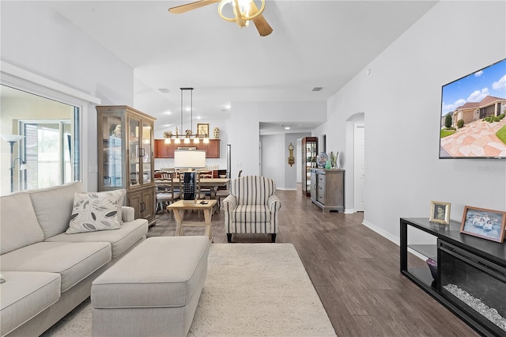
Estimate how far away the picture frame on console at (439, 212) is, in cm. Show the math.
Edges: (439, 201), (440, 224)
True size: about 20.8 cm
Apparent size = sqrt((440 - 439)^2 + (224 - 201)^2) = 23 px
Focal length: about 270 px
Distance = focal length * true size / apparent size = 270 * 20.8 / 23 = 244.2 cm
